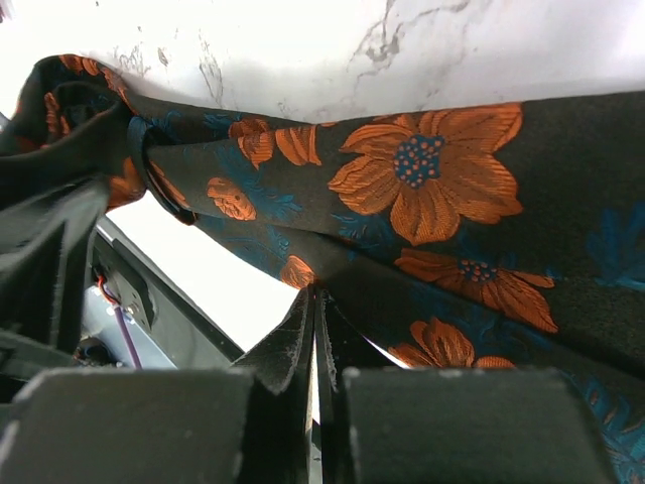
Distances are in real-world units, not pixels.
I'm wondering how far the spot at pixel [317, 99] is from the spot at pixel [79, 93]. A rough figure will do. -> 14 cm
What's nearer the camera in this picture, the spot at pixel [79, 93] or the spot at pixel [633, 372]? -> the spot at pixel [633, 372]
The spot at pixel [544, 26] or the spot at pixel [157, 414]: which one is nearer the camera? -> the spot at pixel [157, 414]
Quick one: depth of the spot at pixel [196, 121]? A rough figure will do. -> 14 cm
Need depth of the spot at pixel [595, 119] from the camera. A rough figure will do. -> 6 cm
